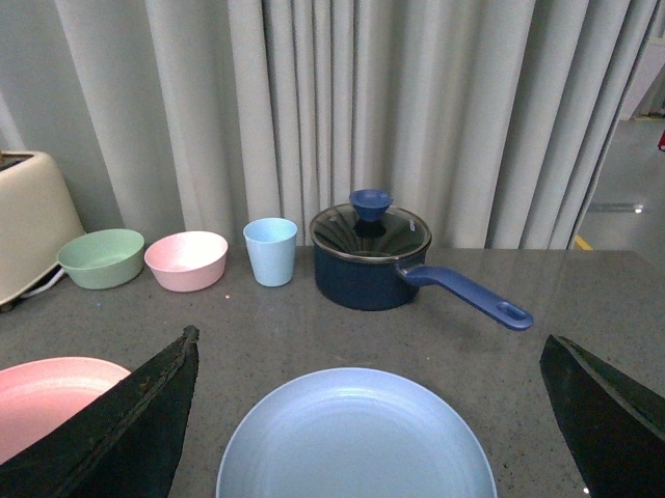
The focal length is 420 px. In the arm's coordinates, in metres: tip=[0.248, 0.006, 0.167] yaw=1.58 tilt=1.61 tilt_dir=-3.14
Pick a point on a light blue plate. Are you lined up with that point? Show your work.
Light blue plate: pixel (353, 436)
Spot straight below the gripper: below the picture
Offset right in the picture ≈ 0.005 m
Offset up in the picture ≈ 0.180 m
Picture right, in the arm's axes = (cos(yaw), sin(yaw)) = (cos(1.58), sin(1.58)) = (-0.009, 1.000)
Picture up, in the arm's axes = (-sin(yaw), cos(yaw)) = (-1.000, -0.009)
Move = offset right · picture right + offset up · picture up = 0.005 · (-0.009, 1.000) + 0.180 · (-1.000, -0.009) = (-0.180, 0.003) m
Goal = tip + move = (0.248, 0.006) + (-0.180, 0.003) = (0.068, 0.009) m
Distance to move = √((-0.180)² + 0.003²) = 0.180 m
Lined up (within 0.02 m)? 0.180 ≥ 0.02, so no
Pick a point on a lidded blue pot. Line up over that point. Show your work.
Lidded blue pot: pixel (368, 265)
Spot straight below the gripper: below the picture
Offset right in the picture ≈ 0.030 m
Offset up in the picture ≈ 0.370 m
Picture right, in the arm's axes = (cos(yaw), sin(yaw)) = (cos(1.58), sin(1.58)) = (-0.009, 1.000)
Picture up, in the arm's axes = (-sin(yaw), cos(yaw)) = (-1.000, -0.009)
Move = offset right · picture right + offset up · picture up = 0.030 · (-0.009, 1.000) + 0.370 · (-1.000, -0.009) = (-0.370, 0.027) m
Goal = tip + move = (0.248, 0.006) + (-0.370, 0.027) = (-0.122, 0.033) m
Distance to move = √((-0.370)² + 0.027²) = 0.371 m
Lined up before moving (within 0.02 m)? 0.371 ≥ 0.02, so no
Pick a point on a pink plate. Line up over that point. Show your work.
Pink plate: pixel (47, 399)
Spot straight below the gripper: below the picture
Offset right in the picture ≈ -0.298 m
Offset up in the picture ≈ 0.214 m
Picture right, in the arm's axes = (cos(yaw), sin(yaw)) = (cos(1.58), sin(1.58)) = (-0.009, 1.000)
Picture up, in the arm's axes = (-sin(yaw), cos(yaw)) = (-1.000, -0.009)
Move = offset right · picture right + offset up · picture up = -0.298 · (-0.009, 1.000) + 0.214 · (-1.000, -0.009) = (-0.211, -0.300) m
Goal = tip + move = (0.248, 0.006) + (-0.211, -0.300) = (0.037, -0.294) m
Distance to move = √((-0.211)² + (-0.300)²) = 0.367 m
Lined up before moving (within 0.02 m)? 0.367 ≥ 0.02, so no
